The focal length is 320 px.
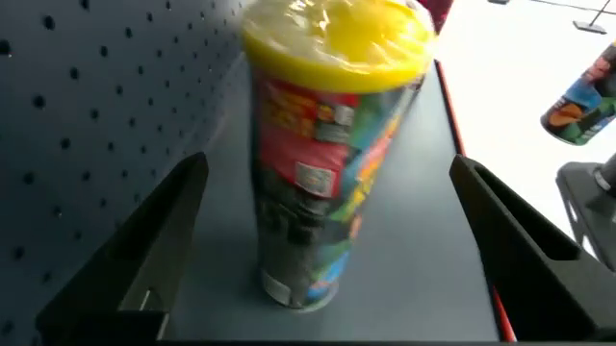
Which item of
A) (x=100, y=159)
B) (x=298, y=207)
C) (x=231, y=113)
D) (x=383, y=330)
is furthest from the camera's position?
(x=231, y=113)

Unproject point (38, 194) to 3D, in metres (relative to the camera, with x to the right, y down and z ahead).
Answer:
(-0.135, 0.008, 0.157)

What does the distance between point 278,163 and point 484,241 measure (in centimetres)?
8.0

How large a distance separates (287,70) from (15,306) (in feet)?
0.584

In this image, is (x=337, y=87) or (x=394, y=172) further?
(x=394, y=172)

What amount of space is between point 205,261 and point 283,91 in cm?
20.5

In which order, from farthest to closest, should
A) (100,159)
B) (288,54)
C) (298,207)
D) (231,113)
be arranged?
(231,113) → (100,159) → (298,207) → (288,54)

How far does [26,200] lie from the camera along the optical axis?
151 millimetres

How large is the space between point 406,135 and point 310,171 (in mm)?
300

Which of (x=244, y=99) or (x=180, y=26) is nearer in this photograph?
(x=180, y=26)

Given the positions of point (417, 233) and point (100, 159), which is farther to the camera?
point (417, 233)

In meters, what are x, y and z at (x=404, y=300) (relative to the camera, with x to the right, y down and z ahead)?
(0.078, 0.098, 0.254)

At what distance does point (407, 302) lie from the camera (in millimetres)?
253

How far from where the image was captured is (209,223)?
29.2 cm

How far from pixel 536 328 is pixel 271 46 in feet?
0.345

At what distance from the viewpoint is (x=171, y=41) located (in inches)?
10.05

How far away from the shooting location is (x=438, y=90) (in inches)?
18.65

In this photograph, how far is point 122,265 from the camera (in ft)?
0.246

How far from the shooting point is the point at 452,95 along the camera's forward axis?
0.470 m

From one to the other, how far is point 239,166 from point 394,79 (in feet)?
0.873

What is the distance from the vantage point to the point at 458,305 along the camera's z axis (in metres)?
0.253

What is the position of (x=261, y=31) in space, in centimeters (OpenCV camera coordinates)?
(-1.5, -4.6, 9.8)

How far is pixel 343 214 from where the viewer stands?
0.153 m
